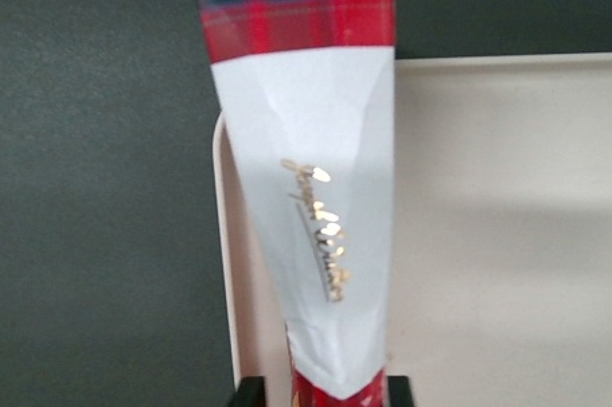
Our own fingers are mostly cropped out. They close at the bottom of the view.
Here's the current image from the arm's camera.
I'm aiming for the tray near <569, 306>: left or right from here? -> right
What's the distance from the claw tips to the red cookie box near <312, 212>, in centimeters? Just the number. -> 8.1
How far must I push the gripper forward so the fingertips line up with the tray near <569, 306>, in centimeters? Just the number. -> 8.0
